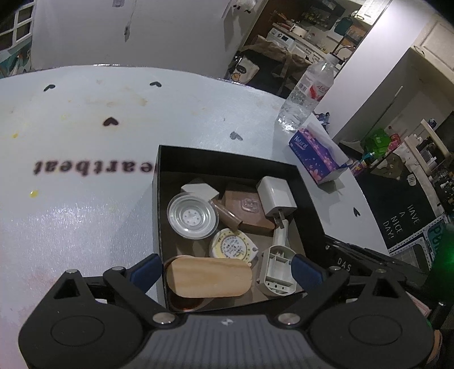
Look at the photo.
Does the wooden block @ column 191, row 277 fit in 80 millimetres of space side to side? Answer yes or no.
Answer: Yes
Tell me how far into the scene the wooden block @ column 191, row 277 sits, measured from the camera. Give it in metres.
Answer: 0.186
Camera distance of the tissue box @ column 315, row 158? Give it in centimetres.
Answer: 39.7
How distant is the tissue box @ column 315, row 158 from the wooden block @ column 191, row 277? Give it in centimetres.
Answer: 34.2
